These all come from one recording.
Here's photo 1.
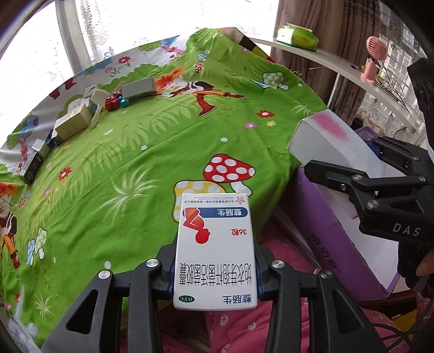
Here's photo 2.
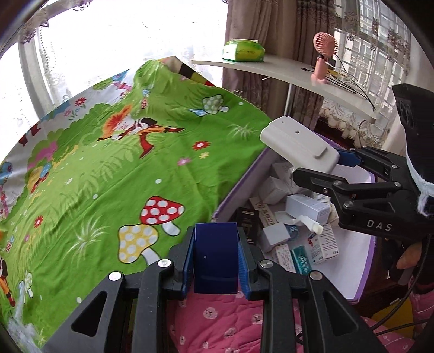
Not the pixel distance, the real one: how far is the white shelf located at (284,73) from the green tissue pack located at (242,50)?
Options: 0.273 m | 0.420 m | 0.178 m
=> 0.178 m
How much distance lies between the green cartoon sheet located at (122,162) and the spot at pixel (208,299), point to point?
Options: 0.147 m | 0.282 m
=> 0.282 m
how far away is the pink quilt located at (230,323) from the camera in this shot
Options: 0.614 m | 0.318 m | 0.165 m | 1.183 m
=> 0.165 m
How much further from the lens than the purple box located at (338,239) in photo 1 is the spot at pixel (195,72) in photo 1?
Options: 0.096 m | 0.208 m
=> 0.208 m
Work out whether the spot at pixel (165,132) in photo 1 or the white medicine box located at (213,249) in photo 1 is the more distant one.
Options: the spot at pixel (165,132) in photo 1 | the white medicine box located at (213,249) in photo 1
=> the spot at pixel (165,132) in photo 1
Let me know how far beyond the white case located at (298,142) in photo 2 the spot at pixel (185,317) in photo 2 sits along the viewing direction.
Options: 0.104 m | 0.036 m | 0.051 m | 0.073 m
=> 0.036 m
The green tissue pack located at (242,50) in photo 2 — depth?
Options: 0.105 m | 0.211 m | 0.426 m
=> 0.426 m
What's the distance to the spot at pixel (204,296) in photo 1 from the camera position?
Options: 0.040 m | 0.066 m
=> 0.066 m
